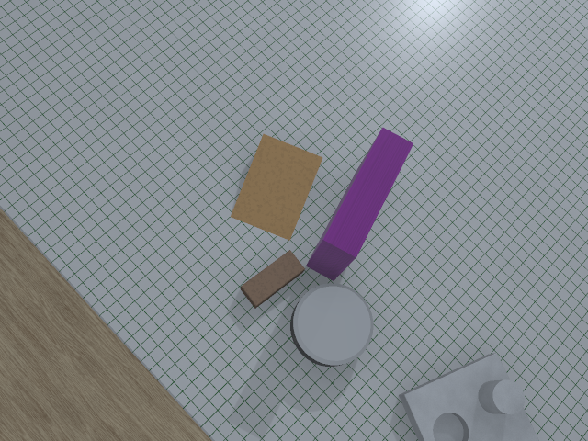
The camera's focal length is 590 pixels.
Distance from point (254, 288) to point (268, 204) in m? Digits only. 0.10
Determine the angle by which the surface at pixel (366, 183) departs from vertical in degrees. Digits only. 90
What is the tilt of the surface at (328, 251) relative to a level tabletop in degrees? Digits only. 90
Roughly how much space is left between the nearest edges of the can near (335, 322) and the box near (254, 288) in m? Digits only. 0.02
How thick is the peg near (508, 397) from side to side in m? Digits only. 0.03
